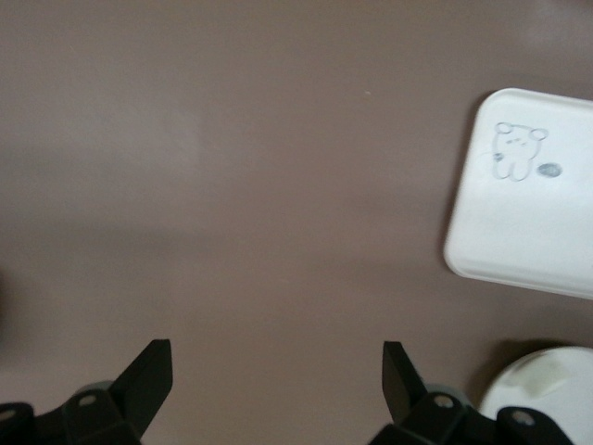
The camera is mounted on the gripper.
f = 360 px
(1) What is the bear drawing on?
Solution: The white rounded-corner object
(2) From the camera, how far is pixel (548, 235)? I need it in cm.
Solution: 43.1 cm.
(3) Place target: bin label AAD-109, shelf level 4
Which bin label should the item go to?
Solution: AAD-109
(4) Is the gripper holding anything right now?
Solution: No, nothing
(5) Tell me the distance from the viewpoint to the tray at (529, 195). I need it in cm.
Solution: 42.3 cm.
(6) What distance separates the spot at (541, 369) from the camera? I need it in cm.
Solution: 44.5 cm.
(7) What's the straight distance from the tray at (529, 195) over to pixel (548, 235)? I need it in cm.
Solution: 5.6 cm.
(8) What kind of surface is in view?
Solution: It's a plain, smooth brownish surface with a slight sheen.
